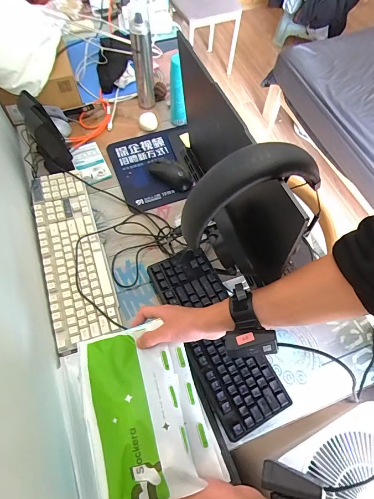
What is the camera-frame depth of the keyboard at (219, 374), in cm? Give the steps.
Edge pixels: (171, 256), (263, 424)
True size parallel to the image plane ≈ 37.5 cm
Size in the image = √((263 − 171)² + (424 − 256)²) = 192 px
Focal length ≈ 310 px
Distance = focal length × true size / size in the image = 310 × 37.5 / 192 = 60.5 cm
